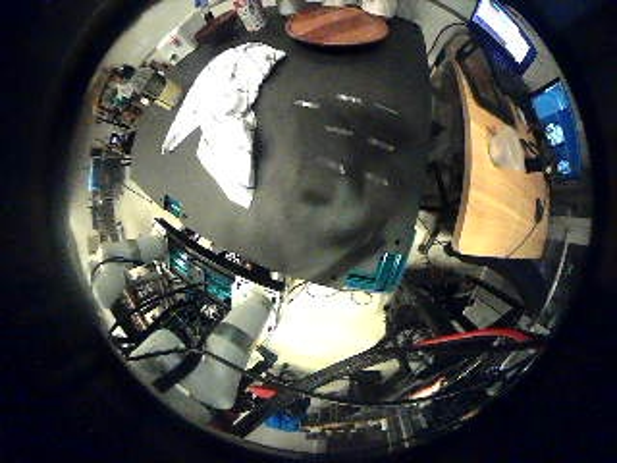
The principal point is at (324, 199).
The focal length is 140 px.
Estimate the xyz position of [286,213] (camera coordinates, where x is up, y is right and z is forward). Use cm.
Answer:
(-3.2, -7.6, 24.6)

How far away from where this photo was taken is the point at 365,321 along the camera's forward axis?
1.070 meters

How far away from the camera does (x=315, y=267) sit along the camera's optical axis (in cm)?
24.3

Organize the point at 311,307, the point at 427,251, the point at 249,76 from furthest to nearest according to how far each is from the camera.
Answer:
the point at 311,307
the point at 427,251
the point at 249,76

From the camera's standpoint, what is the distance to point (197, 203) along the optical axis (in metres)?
0.247

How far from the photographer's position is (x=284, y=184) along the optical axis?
247mm

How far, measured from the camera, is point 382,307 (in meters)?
1.076

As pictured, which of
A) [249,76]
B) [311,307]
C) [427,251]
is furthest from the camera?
[311,307]

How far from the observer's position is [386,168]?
24.3cm

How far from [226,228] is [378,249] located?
297 mm

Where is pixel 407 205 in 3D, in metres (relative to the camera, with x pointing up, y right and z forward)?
(-0.019, 0.143, 0.242)

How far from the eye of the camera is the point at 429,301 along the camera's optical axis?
639 mm

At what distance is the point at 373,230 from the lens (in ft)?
0.796

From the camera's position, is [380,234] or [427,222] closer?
[380,234]

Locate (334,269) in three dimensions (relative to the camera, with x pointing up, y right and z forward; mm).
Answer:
(-134, 9, 242)

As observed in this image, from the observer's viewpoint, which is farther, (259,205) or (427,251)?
(427,251)

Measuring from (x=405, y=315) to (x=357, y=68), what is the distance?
1224mm

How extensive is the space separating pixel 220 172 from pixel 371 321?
64.09 inches

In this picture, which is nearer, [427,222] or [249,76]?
[249,76]

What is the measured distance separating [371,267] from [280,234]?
17.5cm

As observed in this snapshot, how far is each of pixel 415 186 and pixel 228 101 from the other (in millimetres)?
384

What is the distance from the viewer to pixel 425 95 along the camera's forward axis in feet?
0.801

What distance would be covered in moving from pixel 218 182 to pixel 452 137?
75.7 centimetres
